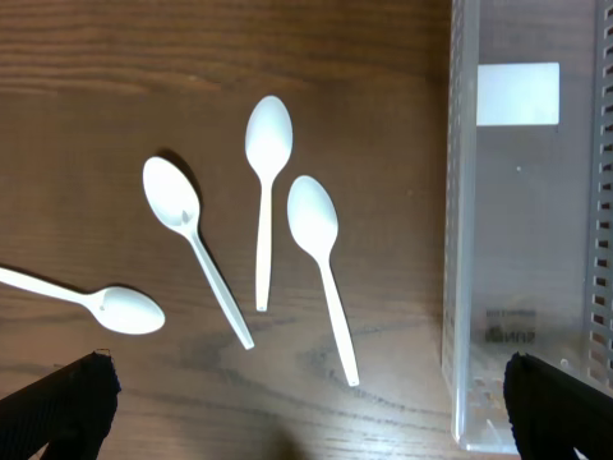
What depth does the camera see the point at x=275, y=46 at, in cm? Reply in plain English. The camera sees the point at x=275, y=46 at a depth of 32.4 cm.
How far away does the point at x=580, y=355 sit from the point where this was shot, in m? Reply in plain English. Along the camera's viewing axis, the point at x=580, y=355 is 0.308 m out.
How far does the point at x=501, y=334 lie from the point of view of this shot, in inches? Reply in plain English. In camera coordinates, the point at x=501, y=334 has a depth of 12.4 in.
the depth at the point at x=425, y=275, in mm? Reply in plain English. Looking through the camera, the point at x=425, y=275 is about 319 mm away.
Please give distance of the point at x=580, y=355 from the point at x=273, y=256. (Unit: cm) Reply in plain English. Measured point to point, the point at x=580, y=355 and the point at x=273, y=256 are 24.3 cm apart.
